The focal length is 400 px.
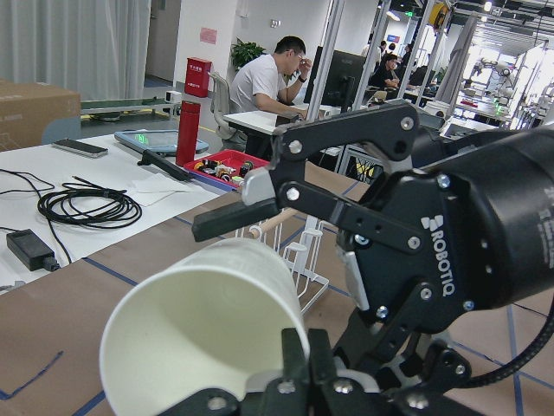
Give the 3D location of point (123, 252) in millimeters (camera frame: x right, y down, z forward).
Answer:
(-285, 78, 735)

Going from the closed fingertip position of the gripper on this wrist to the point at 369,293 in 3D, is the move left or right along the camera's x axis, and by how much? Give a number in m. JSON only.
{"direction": "right", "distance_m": 0.029}

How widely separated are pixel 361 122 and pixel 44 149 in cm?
137.0

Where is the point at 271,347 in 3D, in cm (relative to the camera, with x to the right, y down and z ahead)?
(-0.4, 7.0, 20.3)

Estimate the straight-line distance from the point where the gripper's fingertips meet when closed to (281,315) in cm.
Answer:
3.6

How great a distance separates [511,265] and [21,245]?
0.839 m

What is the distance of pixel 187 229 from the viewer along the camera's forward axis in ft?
2.820

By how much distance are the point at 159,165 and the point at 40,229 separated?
49.1 centimetres

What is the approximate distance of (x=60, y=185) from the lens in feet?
3.530

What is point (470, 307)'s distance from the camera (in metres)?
0.192

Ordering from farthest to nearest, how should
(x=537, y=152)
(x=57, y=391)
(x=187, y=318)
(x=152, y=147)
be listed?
1. (x=152, y=147)
2. (x=57, y=391)
3. (x=187, y=318)
4. (x=537, y=152)

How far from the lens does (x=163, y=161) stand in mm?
1311

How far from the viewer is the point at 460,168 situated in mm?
180

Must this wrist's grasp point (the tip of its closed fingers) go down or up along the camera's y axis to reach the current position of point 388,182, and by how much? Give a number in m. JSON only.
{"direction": "up", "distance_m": 0.070}

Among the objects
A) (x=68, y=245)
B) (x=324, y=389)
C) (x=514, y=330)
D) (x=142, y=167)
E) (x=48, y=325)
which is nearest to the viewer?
(x=324, y=389)

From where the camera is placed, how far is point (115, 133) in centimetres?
147.1

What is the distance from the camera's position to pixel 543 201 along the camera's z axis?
0.167m

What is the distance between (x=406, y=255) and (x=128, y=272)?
1.967ft

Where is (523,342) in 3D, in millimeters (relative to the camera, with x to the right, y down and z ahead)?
(455, 248, 745)

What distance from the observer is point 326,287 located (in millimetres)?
771

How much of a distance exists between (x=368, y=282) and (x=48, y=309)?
0.544 metres

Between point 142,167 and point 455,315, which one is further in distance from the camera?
point 142,167

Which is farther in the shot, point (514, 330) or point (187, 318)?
point (514, 330)

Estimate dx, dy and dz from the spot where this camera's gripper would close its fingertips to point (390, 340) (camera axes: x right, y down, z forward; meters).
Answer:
(0.039, 0.003, 0.026)

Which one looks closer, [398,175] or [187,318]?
[398,175]

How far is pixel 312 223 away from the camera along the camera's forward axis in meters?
0.732

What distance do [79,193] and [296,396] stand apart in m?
1.076
